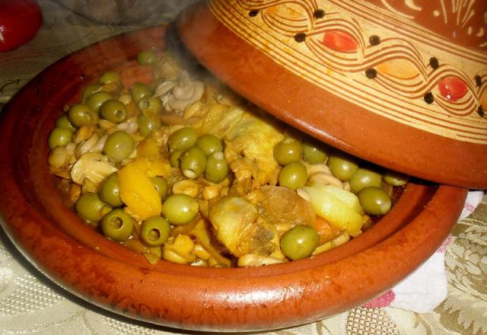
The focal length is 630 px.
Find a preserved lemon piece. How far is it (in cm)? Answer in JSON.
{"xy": [138, 190], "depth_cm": 38.7}
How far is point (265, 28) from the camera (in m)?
0.340
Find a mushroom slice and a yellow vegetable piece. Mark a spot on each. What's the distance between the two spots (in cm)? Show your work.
Mushroom slice: pixel (91, 168), depth ≈ 41.3 cm
Yellow vegetable piece: pixel (335, 211), depth ≈ 38.8 cm
Difference across the image ≈ 16.0 cm
Depth difference = 41.3 − 38.8 = 2.5 cm
Distance = √(difference across the image² + depth difference²) = √(16.0² + 2.5²) = 16.2 cm
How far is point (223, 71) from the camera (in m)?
0.341
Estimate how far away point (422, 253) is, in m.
0.346
